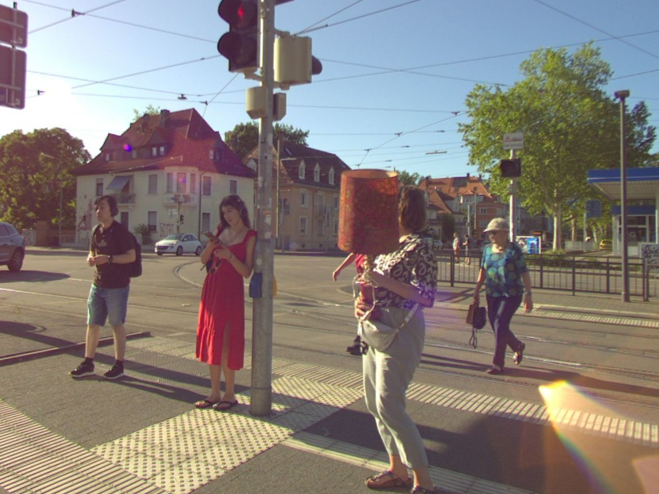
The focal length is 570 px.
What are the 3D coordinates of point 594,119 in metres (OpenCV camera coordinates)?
(19.69, -9.51, 46.45)

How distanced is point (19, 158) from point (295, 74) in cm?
6829

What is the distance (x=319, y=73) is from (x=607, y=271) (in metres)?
28.7

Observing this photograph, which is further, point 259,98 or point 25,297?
point 25,297

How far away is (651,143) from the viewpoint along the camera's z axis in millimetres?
47579

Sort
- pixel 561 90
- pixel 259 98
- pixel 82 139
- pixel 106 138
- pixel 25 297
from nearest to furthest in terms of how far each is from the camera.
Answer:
pixel 259 98 → pixel 25 297 → pixel 561 90 → pixel 106 138 → pixel 82 139

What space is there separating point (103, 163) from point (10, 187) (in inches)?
414

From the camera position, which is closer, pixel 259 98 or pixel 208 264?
pixel 259 98

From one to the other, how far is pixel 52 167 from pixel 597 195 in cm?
5326

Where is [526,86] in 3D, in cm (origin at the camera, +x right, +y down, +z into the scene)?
(1638, -1334, 5081)

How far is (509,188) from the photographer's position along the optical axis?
5241 centimetres

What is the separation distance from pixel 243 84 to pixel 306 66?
0.61 metres

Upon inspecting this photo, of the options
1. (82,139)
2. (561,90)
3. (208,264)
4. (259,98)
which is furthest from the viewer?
(82,139)

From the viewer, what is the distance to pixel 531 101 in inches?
2029

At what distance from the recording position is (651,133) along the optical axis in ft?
159

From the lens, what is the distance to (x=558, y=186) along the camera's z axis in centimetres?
5196

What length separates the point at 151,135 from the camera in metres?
50.6

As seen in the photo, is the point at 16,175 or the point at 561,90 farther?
the point at 16,175

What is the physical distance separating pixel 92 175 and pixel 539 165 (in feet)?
133

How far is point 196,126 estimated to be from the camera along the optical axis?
53293mm

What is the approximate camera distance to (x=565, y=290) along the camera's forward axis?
1643cm

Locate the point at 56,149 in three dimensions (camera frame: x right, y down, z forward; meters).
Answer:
(-29.26, -10.08, 56.88)

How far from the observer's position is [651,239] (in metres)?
47.4
